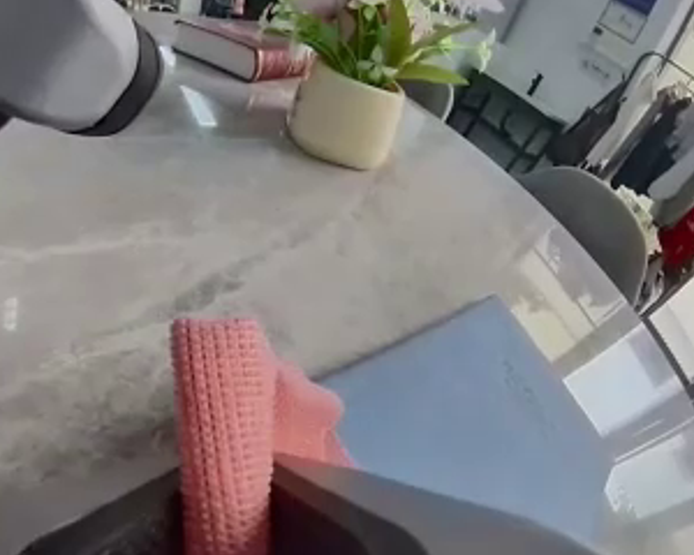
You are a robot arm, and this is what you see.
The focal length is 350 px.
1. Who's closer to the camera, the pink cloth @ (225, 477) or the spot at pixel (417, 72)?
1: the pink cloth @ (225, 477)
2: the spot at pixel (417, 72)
1
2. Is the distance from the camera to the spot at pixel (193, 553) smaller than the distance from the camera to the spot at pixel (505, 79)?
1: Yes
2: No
1
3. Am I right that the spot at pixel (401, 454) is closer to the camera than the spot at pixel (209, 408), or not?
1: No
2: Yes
1
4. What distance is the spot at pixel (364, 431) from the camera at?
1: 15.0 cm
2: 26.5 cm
1
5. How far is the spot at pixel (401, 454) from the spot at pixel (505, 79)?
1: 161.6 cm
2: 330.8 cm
2
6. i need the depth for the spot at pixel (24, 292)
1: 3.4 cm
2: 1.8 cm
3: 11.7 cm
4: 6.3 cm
3
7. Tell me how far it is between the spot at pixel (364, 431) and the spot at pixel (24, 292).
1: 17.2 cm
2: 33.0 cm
1
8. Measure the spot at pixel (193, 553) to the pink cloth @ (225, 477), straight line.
2.1 cm
